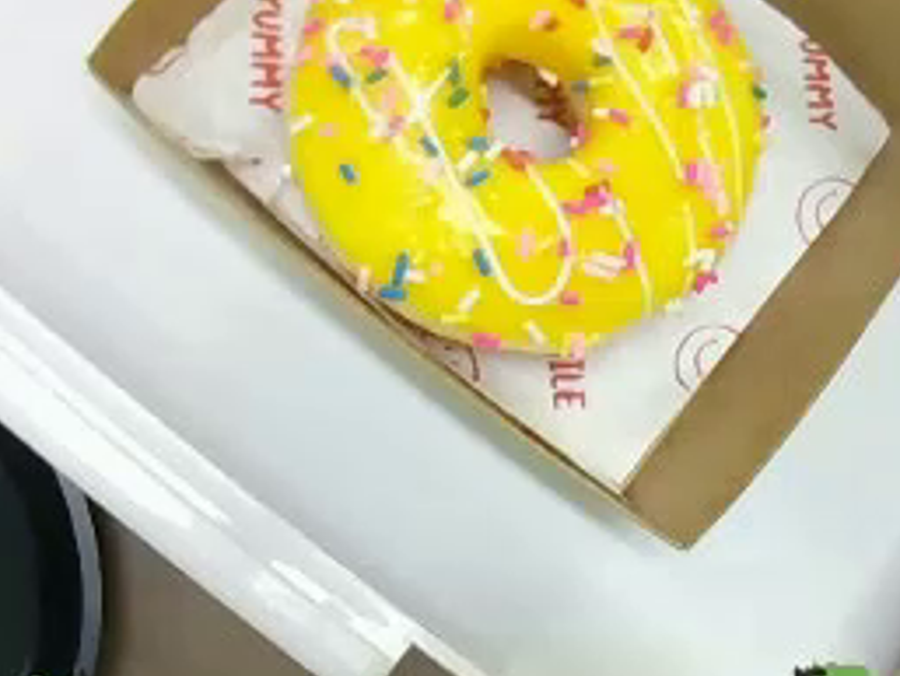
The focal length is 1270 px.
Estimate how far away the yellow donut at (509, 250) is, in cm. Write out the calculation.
Actual size ≈ 8.8 cm
Edges: (319, 226), (720, 9)
Size in pixels = sqrt((720 - 319)^2 + (226 - 9)^2) = 456 px
Distance = focal length * actual size / size in pixels = 1270 * 8.8 / 456 = 24.5 cm
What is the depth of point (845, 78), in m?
0.277
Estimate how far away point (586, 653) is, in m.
0.249
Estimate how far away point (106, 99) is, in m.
0.244
